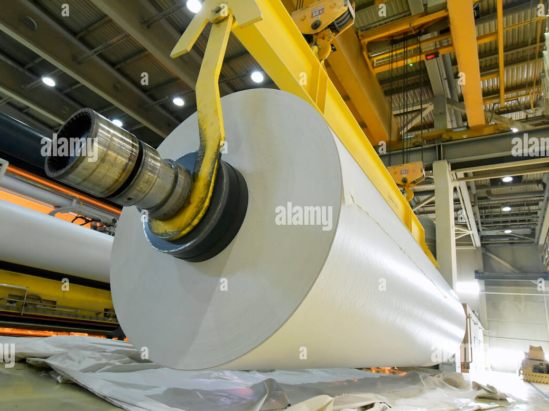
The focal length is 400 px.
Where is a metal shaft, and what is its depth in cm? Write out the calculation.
Location: (116, 166)
Edges: (56, 137), (187, 199)
Size in the image = sqrt((187 - 56)^2 + (199 - 137)^2) = 145 px
Actual size: about 108.5 cm
Distance from the camera = focal length * actual size / size in the image = 400 * 108.5 / 145 = 299.3 cm
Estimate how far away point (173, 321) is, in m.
3.455
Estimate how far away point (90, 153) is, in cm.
280.1
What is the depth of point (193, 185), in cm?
324.9
